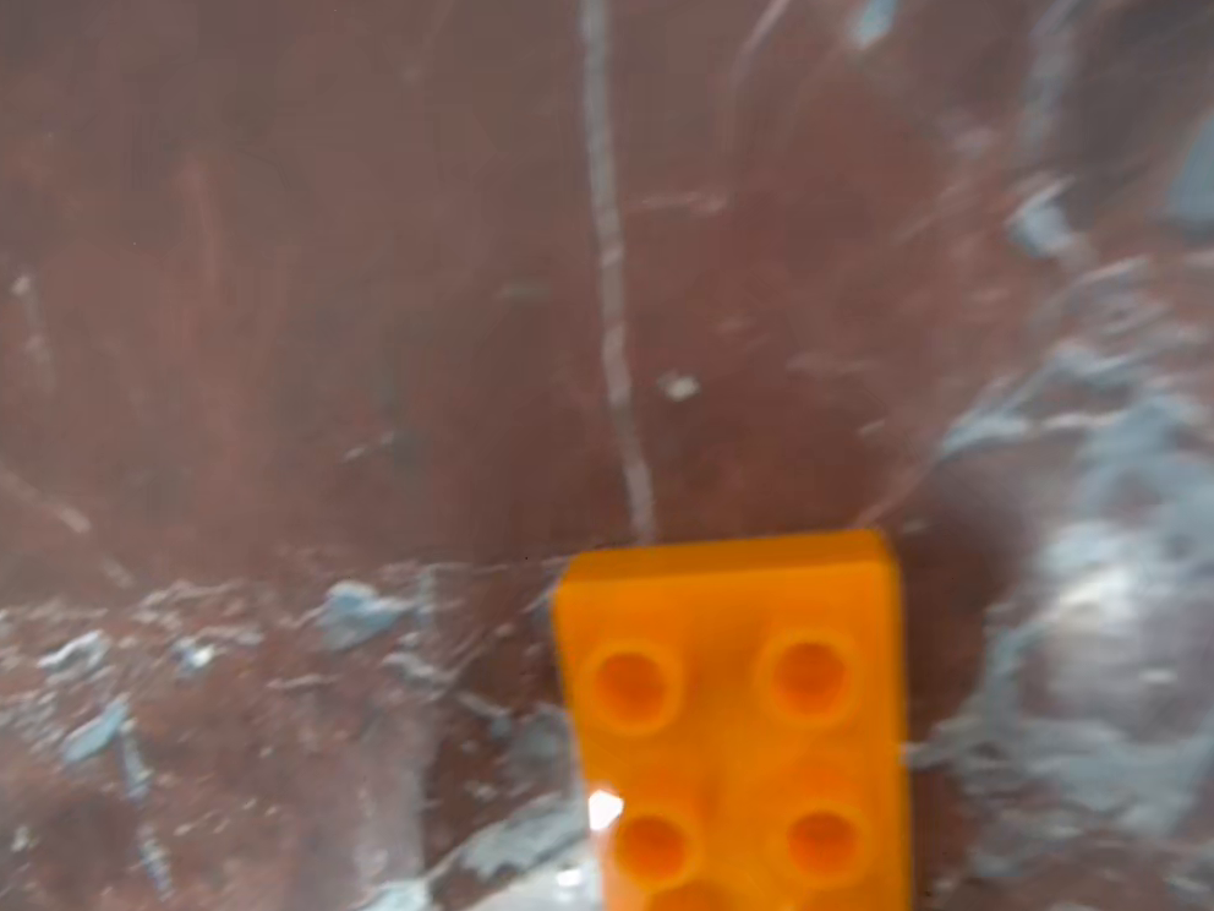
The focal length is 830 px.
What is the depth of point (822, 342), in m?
0.078
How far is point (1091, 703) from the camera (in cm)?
8.4
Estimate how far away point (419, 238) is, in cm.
8.1
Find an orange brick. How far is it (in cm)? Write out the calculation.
Position in the image: (728, 648)
Edge pixels: (600, 864), (909, 839)
Size in the image = sqrt((909 - 600)^2 + (864 - 839)^2) = 310 px
Real size: about 3.0 cm
Distance from the camera = focal length * real size / size in the image = 830 * 3.0 / 310 = 8.0 cm
